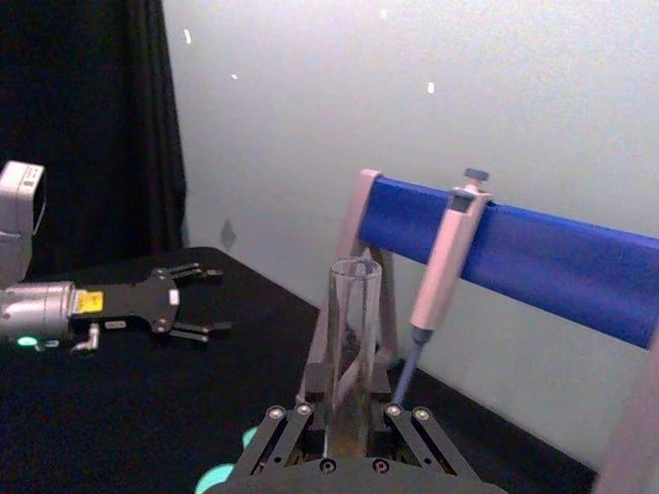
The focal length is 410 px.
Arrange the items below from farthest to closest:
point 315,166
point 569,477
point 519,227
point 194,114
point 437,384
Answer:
point 194,114, point 315,166, point 437,384, point 569,477, point 519,227

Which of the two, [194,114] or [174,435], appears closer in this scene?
[174,435]

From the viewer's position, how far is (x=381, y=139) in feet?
1.75

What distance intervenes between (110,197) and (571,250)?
0.97 m

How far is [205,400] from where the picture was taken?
0.47 metres

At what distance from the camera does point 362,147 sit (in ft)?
1.84

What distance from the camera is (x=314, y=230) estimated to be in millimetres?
677

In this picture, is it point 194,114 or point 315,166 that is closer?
point 315,166

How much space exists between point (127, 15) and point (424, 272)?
0.86 meters

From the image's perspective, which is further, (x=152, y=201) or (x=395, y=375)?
(x=152, y=201)

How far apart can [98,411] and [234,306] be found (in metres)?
0.27

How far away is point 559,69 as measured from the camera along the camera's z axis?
1.201ft

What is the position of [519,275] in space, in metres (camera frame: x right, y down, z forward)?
(0.147, 0.021, 0.308)

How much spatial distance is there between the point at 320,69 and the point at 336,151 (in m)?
0.12

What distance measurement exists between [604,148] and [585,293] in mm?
156

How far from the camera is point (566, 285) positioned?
0.28 m

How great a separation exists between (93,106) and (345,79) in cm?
63.8

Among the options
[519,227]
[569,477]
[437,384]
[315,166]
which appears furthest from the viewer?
[315,166]

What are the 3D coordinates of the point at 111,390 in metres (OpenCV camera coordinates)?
(-0.257, 0.171, 0.480)

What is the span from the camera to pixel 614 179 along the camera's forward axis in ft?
1.16

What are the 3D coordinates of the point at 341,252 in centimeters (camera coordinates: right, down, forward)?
(1.5, 0.6, 43.2)

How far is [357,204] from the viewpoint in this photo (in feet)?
1.39

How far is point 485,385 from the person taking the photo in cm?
48.7
